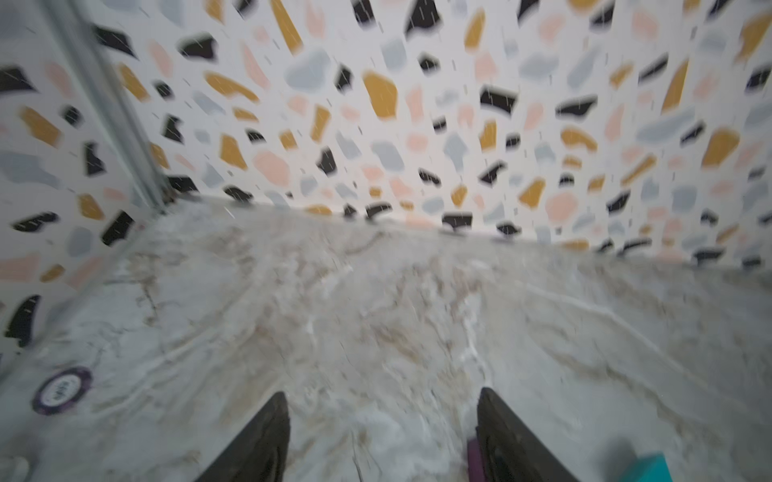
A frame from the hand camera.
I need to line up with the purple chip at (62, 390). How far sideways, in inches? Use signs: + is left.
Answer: 12.1
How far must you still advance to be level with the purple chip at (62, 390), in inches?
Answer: 4.4
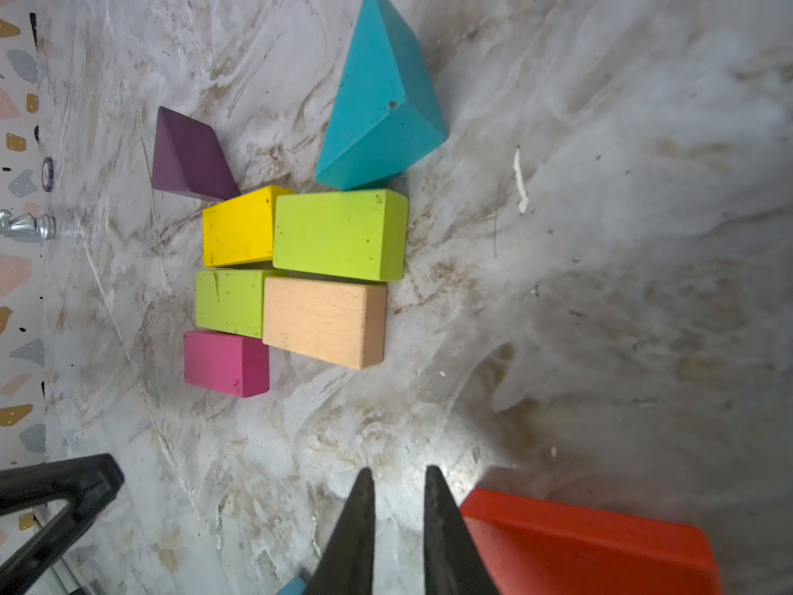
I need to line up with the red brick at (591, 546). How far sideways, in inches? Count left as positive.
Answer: -1.8
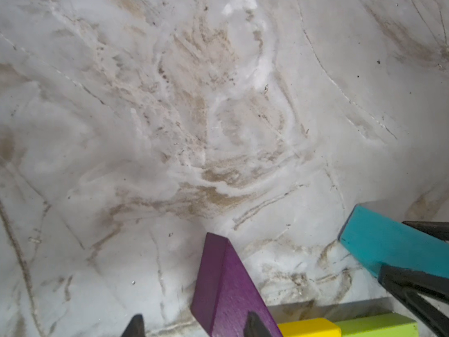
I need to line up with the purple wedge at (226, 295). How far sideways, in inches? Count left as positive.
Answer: -0.5
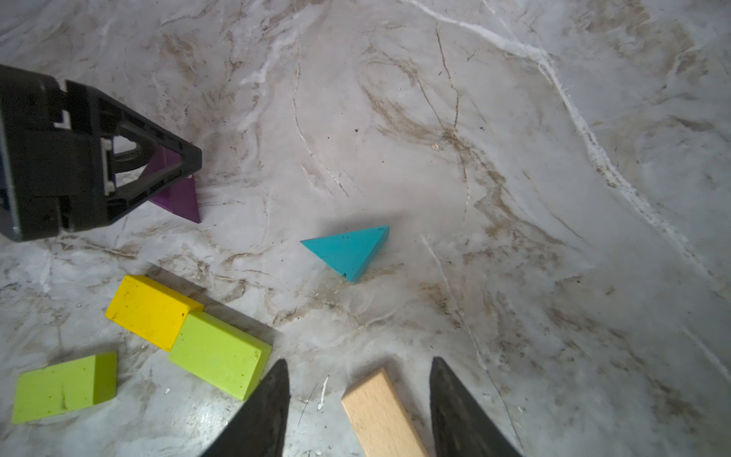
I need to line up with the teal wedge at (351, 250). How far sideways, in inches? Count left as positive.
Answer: 0.3
